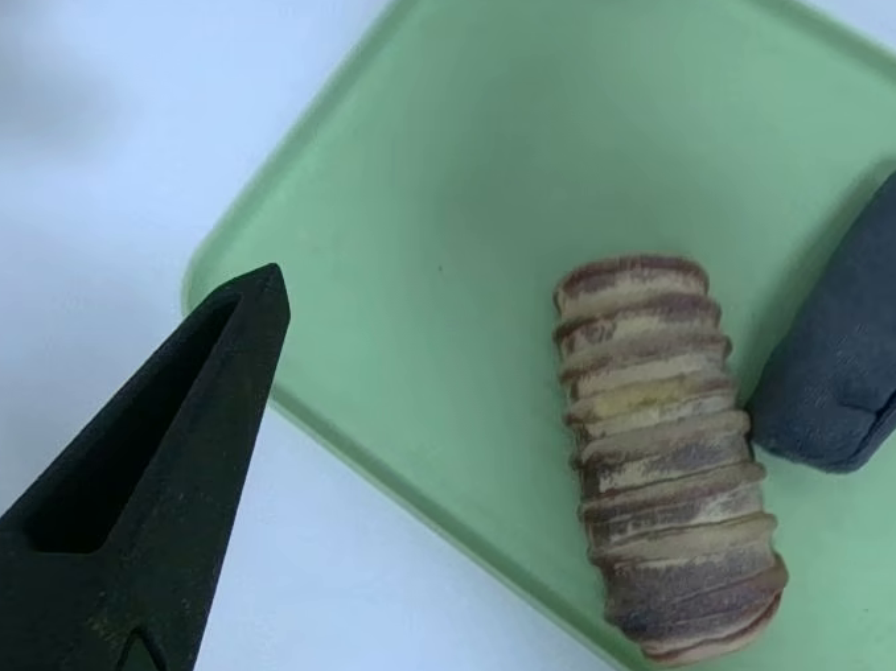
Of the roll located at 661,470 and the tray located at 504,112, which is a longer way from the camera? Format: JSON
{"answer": "tray"}
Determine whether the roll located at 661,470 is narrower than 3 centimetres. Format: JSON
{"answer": false}
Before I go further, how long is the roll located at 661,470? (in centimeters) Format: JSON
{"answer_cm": 14.7}
